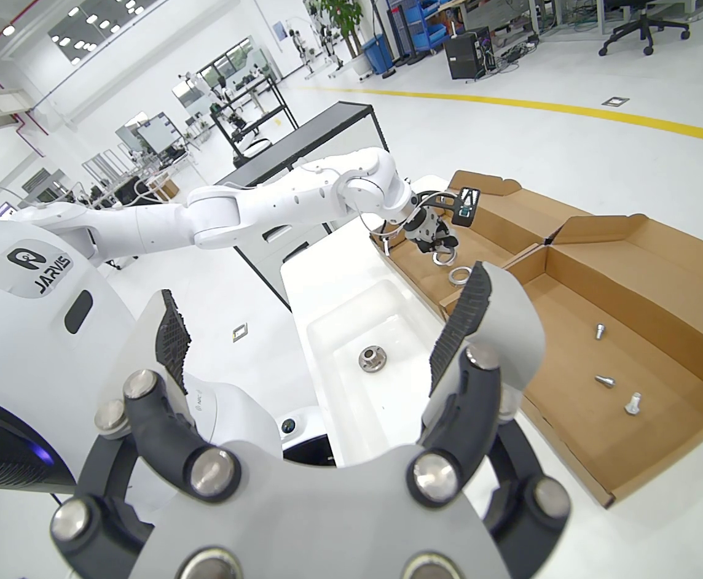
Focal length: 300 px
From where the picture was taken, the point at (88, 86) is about four hundred forty-nine centimetres away.
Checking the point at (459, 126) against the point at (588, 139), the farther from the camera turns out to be the point at (459, 126).
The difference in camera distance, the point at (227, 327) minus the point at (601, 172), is fifty-three centimetres.
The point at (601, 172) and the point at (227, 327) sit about two hundred fifty-eight centimetres from each other.
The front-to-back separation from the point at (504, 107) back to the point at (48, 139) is two hundred eighteen centimetres.
